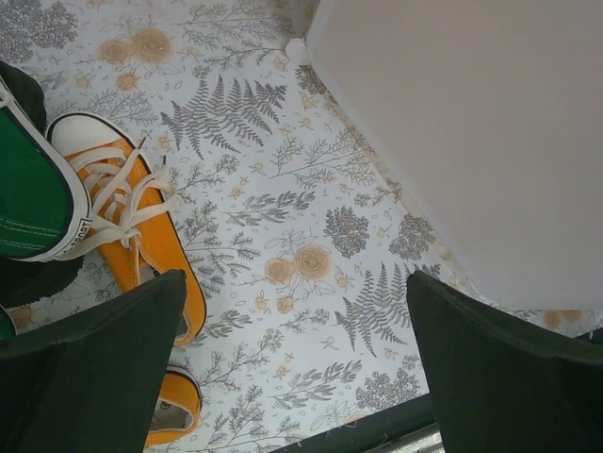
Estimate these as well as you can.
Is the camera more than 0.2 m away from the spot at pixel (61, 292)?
yes
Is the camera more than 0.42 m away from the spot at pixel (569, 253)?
no
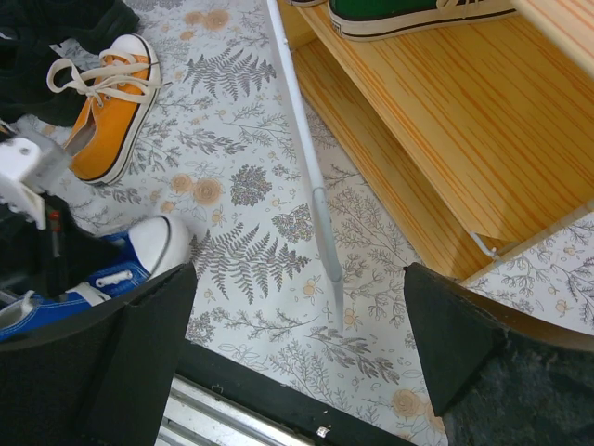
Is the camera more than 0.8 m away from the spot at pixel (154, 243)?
no
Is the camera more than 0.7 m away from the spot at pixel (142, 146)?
no
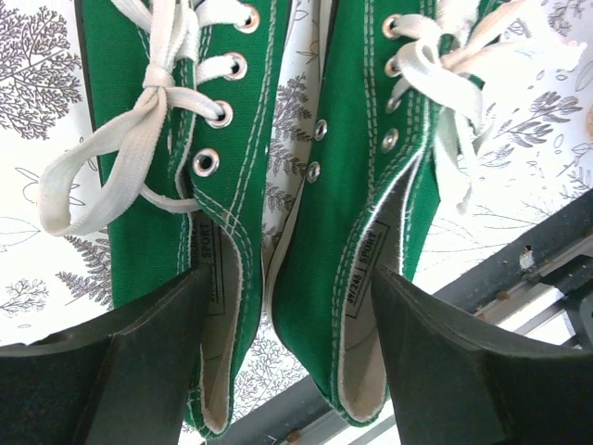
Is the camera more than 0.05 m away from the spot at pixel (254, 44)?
yes
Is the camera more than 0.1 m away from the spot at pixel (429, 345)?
no
